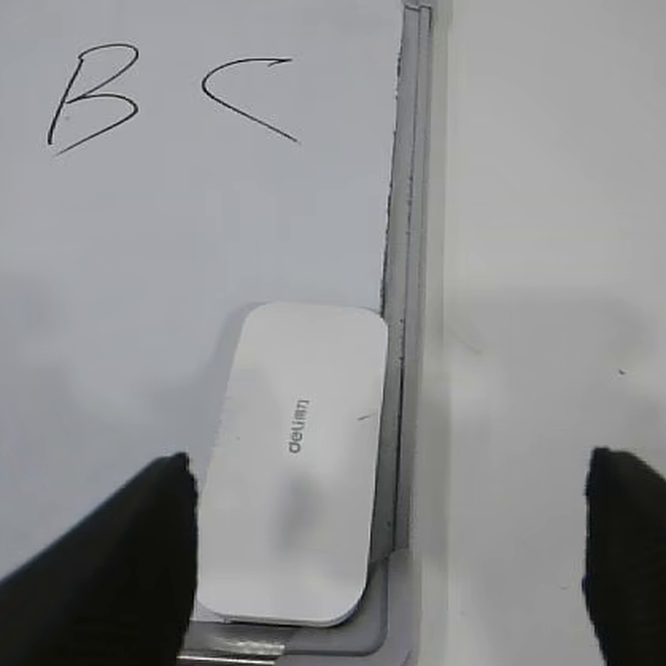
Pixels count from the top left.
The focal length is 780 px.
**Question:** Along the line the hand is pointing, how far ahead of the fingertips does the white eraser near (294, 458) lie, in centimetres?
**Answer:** 14.3 cm

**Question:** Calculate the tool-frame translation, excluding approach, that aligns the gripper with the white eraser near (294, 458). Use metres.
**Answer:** left by 0.032 m; down by 0.084 m

